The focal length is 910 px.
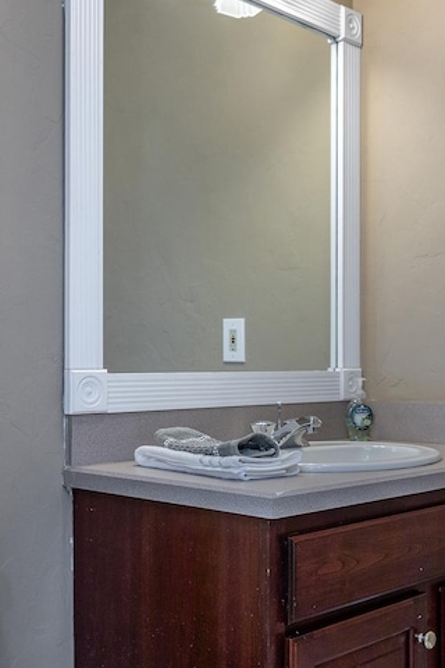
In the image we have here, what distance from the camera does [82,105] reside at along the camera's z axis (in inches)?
70.7

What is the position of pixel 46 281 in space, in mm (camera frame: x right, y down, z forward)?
(-330, -98, 1746)

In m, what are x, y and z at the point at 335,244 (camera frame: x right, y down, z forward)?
(0.29, -0.23, 2.35)

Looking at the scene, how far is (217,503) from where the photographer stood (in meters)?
1.43

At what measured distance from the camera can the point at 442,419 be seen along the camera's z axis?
218cm

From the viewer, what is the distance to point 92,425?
1786mm

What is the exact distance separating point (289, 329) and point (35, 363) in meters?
0.72

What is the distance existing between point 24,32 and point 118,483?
85 cm

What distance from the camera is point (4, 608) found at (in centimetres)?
167

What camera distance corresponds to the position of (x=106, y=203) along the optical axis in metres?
1.83

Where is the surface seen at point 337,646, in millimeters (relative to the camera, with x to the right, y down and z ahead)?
(185, 502, 1448)

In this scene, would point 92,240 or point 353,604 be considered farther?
point 92,240

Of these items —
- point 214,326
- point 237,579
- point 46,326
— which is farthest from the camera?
point 214,326

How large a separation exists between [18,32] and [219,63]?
529 mm

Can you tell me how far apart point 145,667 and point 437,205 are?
1300 mm

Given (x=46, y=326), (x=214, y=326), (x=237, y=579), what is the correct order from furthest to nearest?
(x=214, y=326)
(x=46, y=326)
(x=237, y=579)

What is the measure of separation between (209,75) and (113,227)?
18.6 inches

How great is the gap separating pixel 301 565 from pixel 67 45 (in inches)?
42.2

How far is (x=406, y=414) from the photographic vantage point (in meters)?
2.25

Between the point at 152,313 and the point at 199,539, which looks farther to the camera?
the point at 152,313

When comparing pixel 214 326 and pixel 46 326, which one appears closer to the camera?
pixel 46 326

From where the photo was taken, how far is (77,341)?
5.78 feet

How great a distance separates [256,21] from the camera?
2.18 meters
